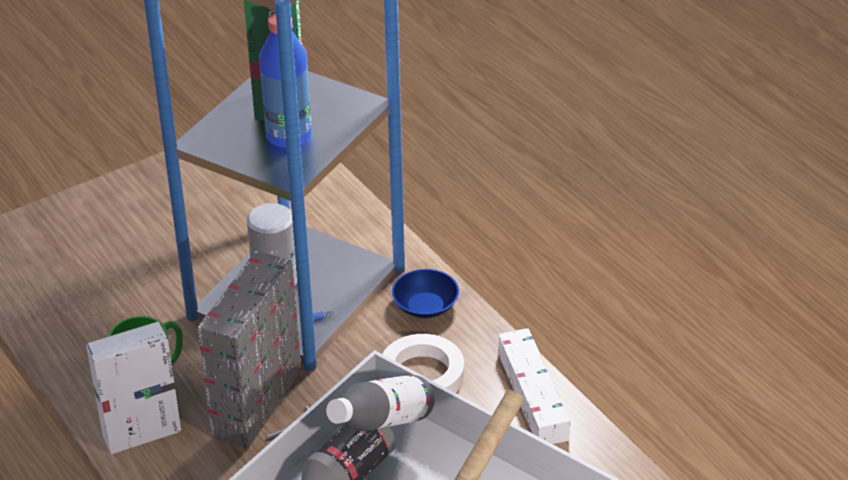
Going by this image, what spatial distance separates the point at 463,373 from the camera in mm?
2506

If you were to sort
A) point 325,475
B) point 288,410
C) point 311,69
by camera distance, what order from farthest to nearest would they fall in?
point 311,69 → point 288,410 → point 325,475

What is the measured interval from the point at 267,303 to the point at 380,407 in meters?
0.214

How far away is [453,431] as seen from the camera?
2.428 m

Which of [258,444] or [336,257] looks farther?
[336,257]

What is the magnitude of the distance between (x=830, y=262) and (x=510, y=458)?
5.248 feet

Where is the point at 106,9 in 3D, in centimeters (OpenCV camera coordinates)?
(-79.3, -57.6, 455.6)

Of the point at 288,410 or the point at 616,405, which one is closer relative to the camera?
the point at 288,410

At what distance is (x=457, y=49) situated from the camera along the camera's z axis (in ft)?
14.429

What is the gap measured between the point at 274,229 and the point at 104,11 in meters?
2.155

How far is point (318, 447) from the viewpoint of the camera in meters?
2.415

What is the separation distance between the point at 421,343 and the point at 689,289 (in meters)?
1.311

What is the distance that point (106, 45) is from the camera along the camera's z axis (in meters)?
4.433

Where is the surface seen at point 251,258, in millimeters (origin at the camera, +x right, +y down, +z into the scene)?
(-227, 24, 2404)

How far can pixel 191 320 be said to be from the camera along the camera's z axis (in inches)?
102.76

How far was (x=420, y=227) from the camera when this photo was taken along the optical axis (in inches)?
153.09

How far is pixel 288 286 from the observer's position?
2.409 metres
